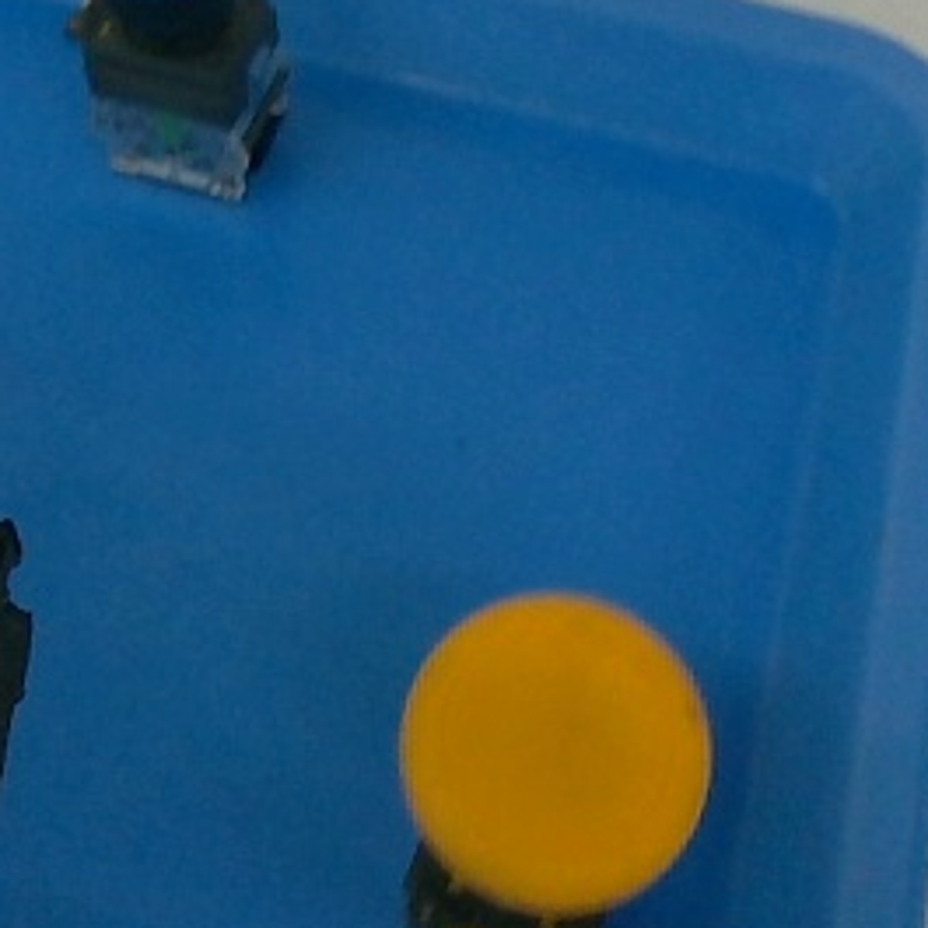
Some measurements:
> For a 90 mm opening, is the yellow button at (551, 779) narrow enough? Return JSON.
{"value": true}
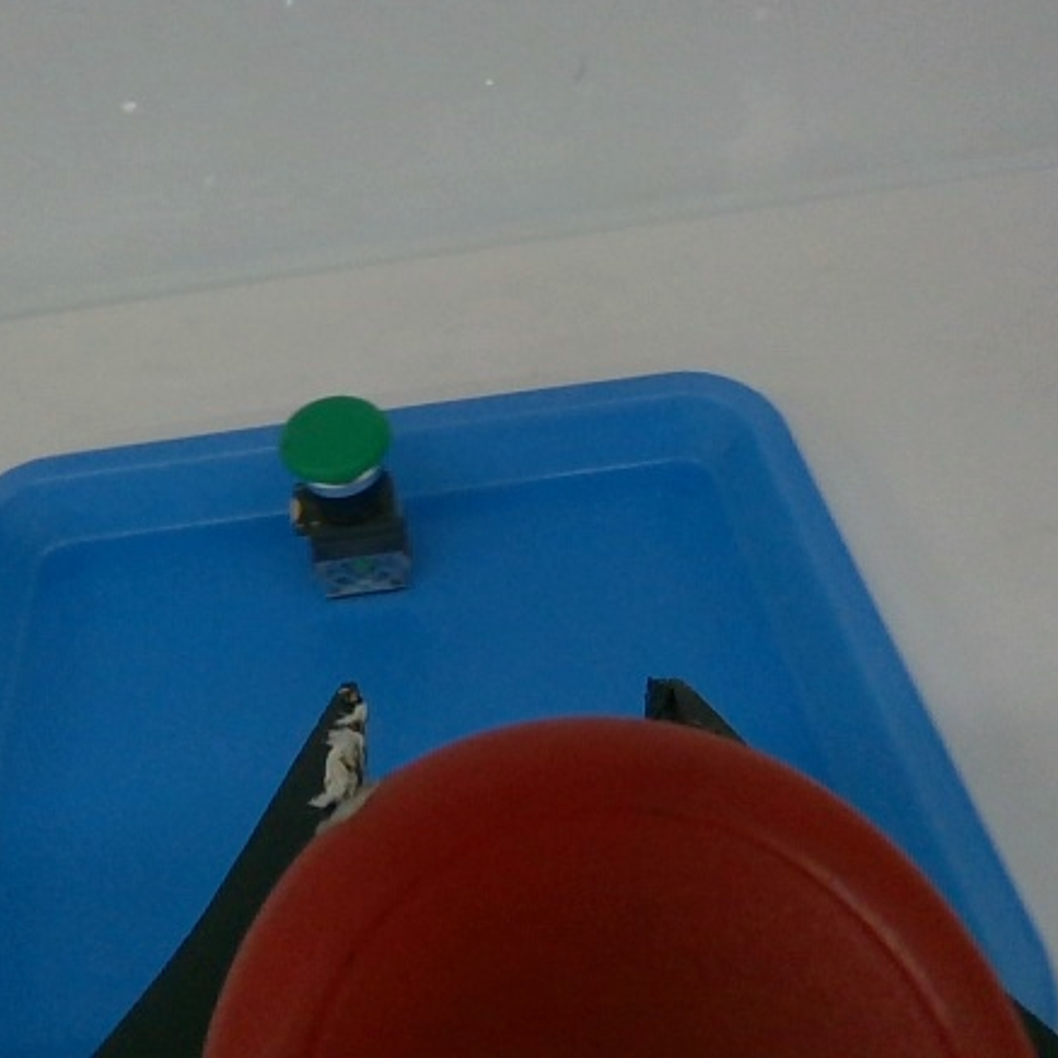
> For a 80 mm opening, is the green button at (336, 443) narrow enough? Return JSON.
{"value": true}
